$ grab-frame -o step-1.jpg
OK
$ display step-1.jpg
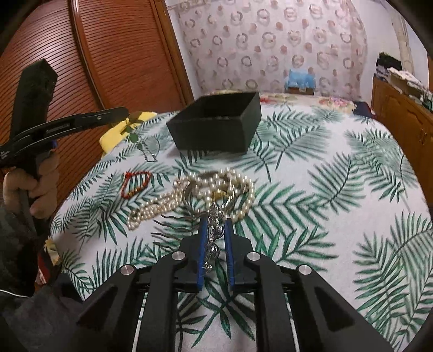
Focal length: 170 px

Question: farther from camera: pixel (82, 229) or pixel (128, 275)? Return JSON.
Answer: {"value": "pixel (82, 229)"}

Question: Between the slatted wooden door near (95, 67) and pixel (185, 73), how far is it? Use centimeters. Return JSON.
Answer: {"value_cm": 161.6}

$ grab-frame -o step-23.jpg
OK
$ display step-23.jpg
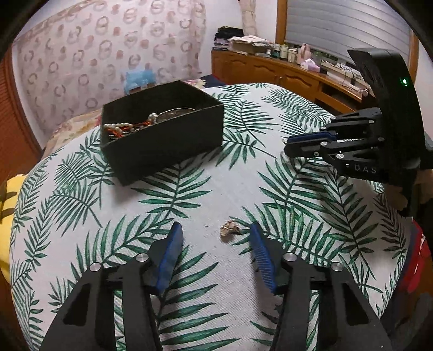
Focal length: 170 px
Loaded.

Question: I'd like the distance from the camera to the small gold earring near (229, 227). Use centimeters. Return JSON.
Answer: {"value_cm": 12.9}

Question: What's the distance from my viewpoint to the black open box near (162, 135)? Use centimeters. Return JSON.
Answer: {"value_cm": 14.3}

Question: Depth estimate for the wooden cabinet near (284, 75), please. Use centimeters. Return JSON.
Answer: {"value_cm": 111.9}

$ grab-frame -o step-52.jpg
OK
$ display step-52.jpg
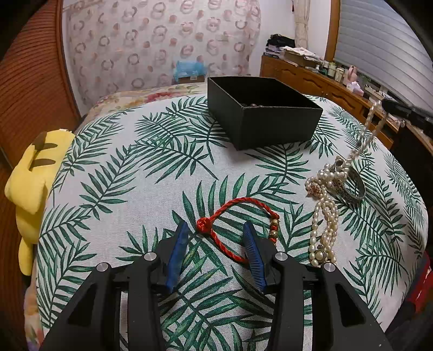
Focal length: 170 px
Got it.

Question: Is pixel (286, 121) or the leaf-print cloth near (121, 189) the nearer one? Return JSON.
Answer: {"value": "leaf-print cloth near (121, 189)"}

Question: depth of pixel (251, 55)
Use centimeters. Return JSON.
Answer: {"value_cm": 166.4}

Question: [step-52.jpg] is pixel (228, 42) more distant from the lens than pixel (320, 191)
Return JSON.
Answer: {"value": true}

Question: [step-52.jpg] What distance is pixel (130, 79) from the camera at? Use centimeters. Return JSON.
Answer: {"value_cm": 147.1}

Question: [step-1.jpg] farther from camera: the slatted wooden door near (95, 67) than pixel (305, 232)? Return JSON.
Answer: {"value": true}

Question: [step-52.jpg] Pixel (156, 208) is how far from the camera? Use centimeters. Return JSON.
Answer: {"value_cm": 14.0}

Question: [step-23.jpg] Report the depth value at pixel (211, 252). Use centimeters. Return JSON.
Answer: {"value_cm": 12.0}

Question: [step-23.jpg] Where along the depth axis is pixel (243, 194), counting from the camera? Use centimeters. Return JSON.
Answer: {"value_cm": 15.6}

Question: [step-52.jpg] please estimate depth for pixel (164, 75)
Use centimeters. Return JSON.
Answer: {"value_cm": 161.0}

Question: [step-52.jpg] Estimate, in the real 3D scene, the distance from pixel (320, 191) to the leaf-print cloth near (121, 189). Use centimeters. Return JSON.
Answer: {"value_cm": 20.7}

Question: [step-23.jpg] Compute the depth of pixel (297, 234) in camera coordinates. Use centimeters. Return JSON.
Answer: {"value_cm": 12.8}

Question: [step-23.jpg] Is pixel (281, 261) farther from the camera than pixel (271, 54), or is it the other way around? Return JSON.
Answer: {"value": "pixel (271, 54)"}

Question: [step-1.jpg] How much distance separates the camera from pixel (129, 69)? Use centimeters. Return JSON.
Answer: {"value_cm": 79.1}

